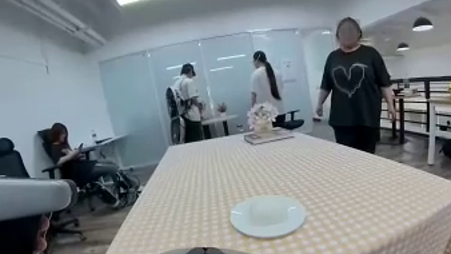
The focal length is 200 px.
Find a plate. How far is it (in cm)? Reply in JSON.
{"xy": [267, 215], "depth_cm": 40.3}
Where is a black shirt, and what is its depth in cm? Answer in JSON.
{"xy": [352, 100], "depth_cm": 141.6}
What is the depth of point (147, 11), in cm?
361.9
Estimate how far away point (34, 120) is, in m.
2.12
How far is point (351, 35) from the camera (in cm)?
129.1
